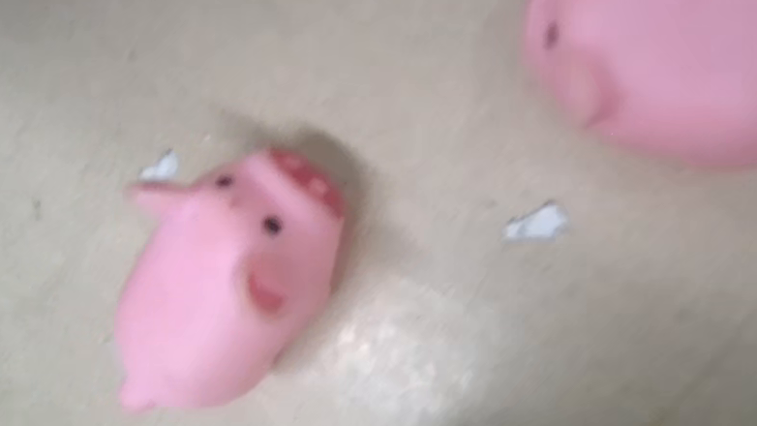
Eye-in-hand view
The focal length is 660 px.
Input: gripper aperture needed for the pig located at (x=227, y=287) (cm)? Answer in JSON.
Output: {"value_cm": 3.4}
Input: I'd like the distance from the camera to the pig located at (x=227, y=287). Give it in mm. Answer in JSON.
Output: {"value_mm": 106}
